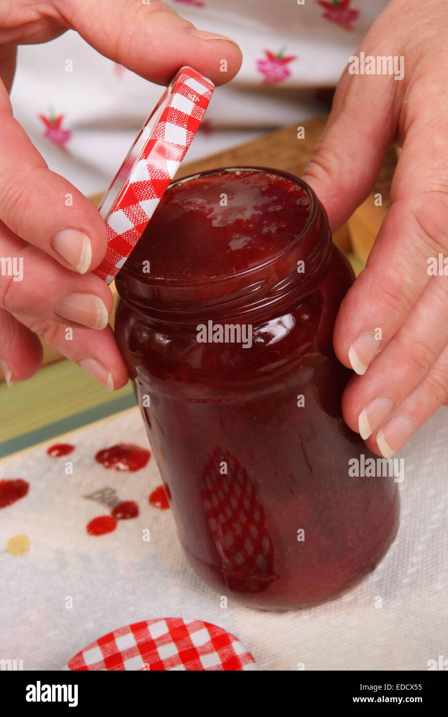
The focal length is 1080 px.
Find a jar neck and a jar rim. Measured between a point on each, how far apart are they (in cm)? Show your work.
Jar neck: at (236, 285), depth ≈ 31.5 cm
Jar rim: at (249, 270), depth ≈ 31.4 cm
Offset in the image plane ≈ 0.6 cm
Depth offset = 31.5 - 31.4 = 0.1 cm
Distance = sqrt(offset in the image plane^2 + depth offset^2) = sqrt(0.6^2 + 0.1^2) = 0.6 cm
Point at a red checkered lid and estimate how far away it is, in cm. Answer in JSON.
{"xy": [151, 165], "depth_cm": 31.0}
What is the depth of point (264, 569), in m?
0.37
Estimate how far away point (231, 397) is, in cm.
32.7
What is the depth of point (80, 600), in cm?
40.4
